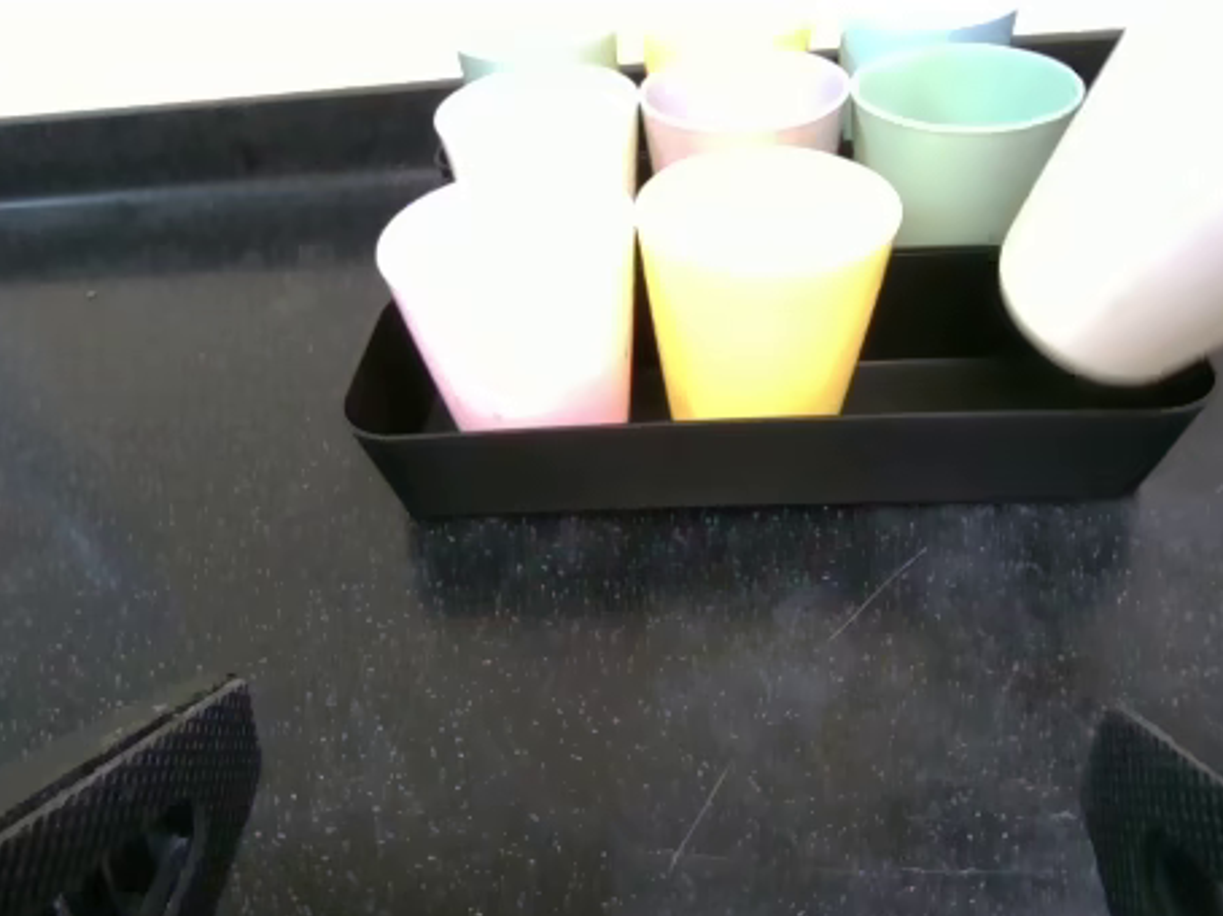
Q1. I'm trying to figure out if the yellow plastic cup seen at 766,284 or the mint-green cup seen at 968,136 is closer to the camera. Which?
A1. the yellow plastic cup

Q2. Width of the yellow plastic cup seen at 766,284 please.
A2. about 0.068 meters

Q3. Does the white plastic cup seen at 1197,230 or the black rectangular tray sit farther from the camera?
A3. the black rectangular tray

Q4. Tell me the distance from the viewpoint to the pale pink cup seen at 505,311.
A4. about 0.238 meters

